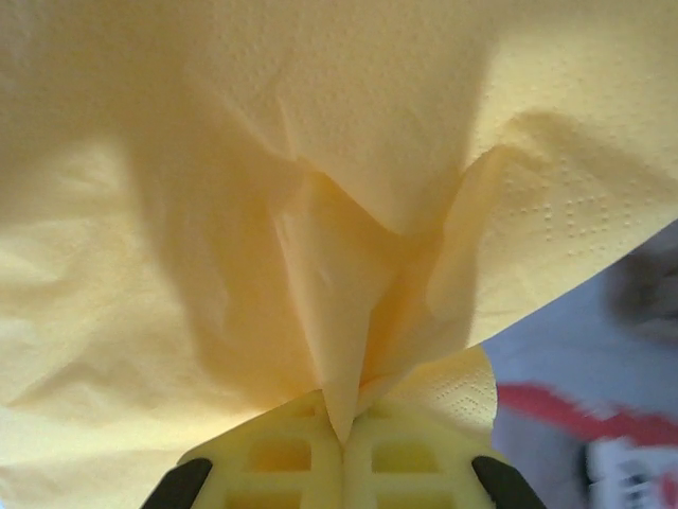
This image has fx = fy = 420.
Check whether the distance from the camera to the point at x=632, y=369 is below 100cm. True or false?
True
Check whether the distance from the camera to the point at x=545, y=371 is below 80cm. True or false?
True
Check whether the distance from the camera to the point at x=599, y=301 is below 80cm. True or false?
True
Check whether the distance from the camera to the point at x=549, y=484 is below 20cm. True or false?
False
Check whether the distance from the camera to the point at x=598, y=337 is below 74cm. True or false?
True
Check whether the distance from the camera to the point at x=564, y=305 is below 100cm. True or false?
True
